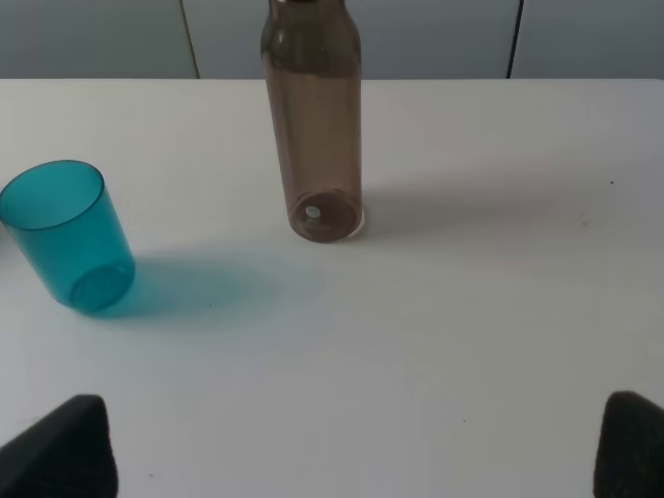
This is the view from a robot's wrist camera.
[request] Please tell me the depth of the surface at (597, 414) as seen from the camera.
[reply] 0.409 metres
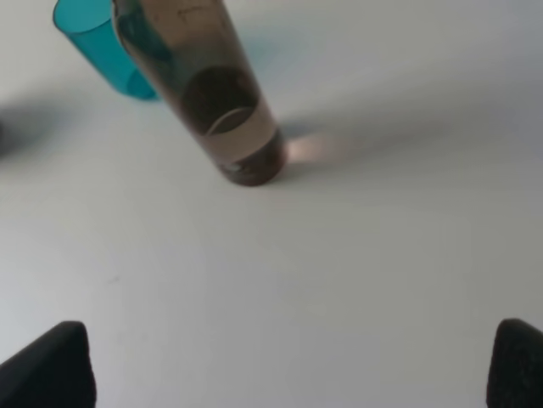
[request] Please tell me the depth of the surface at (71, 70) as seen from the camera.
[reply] 0.465 metres
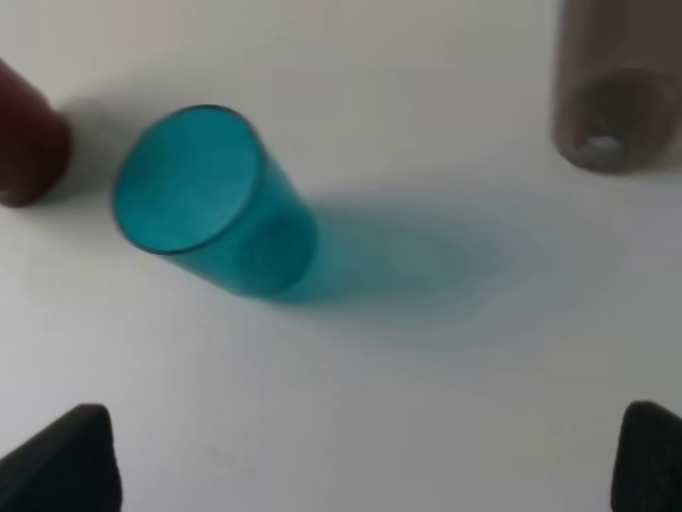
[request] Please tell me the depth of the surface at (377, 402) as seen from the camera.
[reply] 0.330 metres
